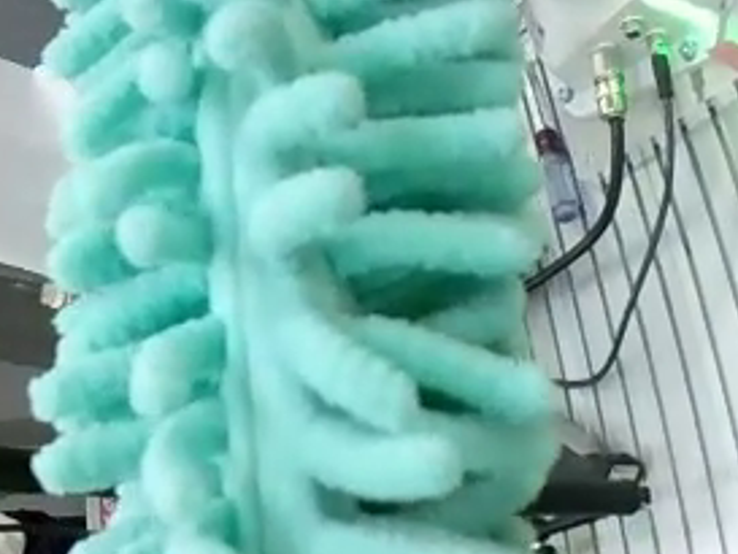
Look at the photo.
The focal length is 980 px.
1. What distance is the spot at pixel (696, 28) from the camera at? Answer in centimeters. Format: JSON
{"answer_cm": 70.9}
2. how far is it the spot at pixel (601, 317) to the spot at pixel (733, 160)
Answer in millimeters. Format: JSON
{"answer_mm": 170}
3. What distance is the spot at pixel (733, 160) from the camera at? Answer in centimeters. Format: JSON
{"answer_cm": 70.6}
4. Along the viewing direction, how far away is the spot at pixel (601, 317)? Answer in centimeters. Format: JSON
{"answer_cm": 78.7}
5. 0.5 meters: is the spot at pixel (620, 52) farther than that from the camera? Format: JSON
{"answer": true}
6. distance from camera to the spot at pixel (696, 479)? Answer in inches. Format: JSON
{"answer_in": 27.3}
